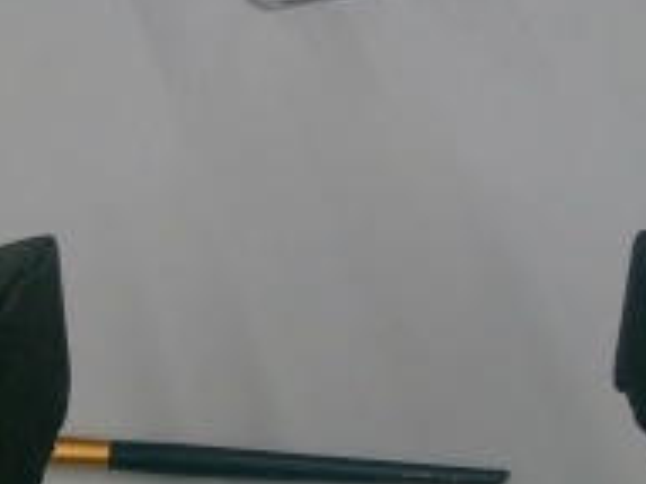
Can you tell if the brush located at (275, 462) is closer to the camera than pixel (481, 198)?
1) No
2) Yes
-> 2
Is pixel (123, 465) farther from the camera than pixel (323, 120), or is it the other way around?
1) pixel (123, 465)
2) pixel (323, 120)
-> 2
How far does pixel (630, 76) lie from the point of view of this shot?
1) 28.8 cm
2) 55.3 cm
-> 1
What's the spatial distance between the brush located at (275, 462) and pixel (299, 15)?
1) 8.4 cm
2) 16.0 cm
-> 2
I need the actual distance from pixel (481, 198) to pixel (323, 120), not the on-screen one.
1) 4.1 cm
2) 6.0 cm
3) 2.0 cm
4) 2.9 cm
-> 2
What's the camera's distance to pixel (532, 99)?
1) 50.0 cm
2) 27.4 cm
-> 2
